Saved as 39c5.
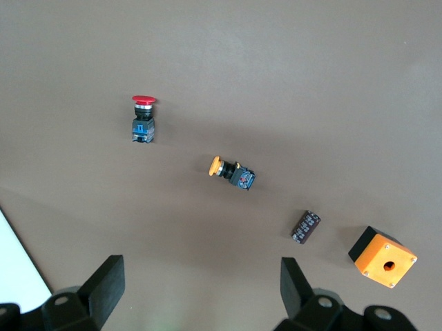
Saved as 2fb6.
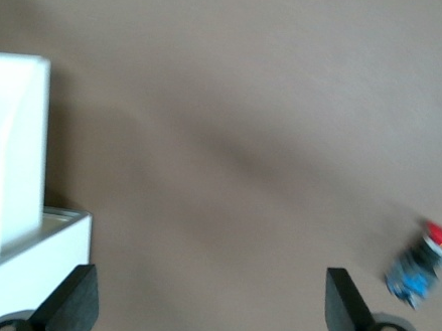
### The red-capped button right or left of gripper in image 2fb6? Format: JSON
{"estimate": "right"}

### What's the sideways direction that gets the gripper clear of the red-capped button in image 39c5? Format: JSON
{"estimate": "right"}

